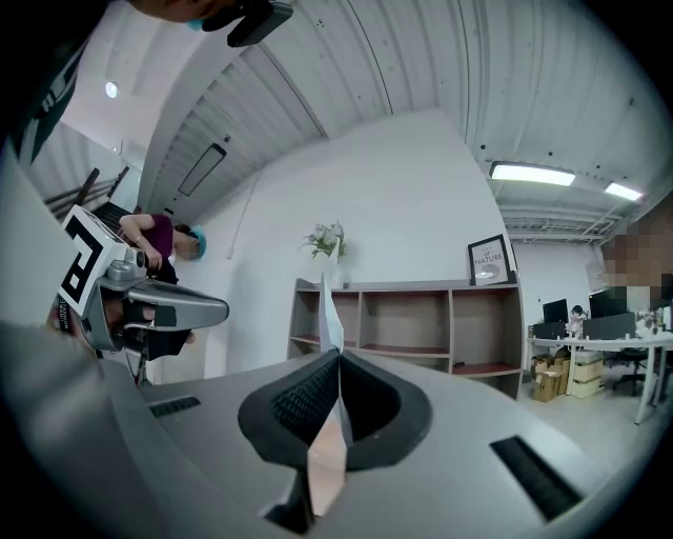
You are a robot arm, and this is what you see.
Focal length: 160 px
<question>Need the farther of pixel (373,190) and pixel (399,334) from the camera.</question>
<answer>pixel (373,190)</answer>
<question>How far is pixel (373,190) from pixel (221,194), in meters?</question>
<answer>~2.790 m</answer>
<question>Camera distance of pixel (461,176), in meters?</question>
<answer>~0.686 m</answer>
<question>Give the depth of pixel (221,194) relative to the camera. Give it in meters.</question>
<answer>~2.251 m</answer>
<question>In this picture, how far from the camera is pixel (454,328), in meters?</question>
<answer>~0.520 m</answer>
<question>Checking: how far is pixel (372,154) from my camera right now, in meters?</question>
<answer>~1.001 m</answer>
